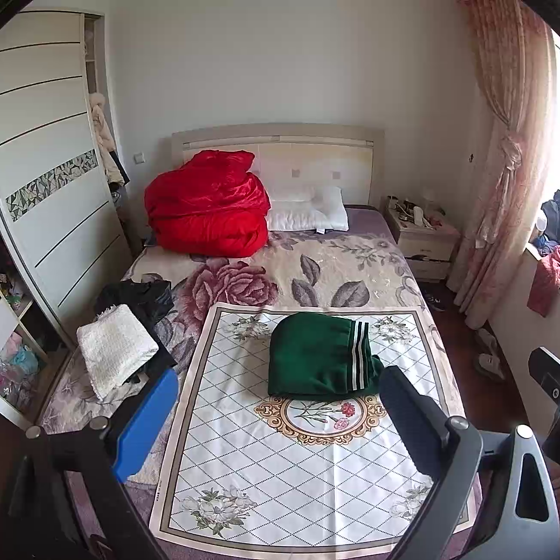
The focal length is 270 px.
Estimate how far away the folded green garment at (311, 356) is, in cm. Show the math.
True size ≈ 34.4 cm
Endpoints: (269, 353), (380, 361)
Size in pixels = √((380 − 269)² + (361 − 353)²) = 111 px
Distance = focal length × true size ÷ size in pixels = 270 × 34.4 ÷ 111 = 83.7 cm
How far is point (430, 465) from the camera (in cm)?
7.1
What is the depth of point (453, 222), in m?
1.703
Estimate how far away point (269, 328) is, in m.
0.933
